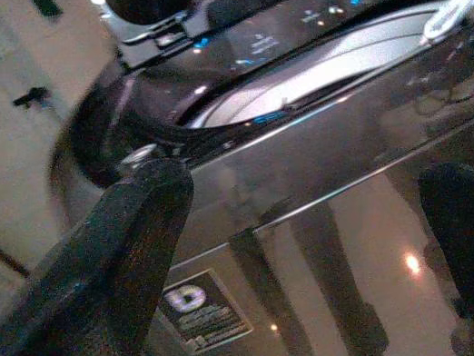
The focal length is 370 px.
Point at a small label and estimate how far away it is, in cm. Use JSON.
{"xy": [206, 318], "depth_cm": 23.4}
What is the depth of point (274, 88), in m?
0.625
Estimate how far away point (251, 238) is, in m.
0.221
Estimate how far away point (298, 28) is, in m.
0.579
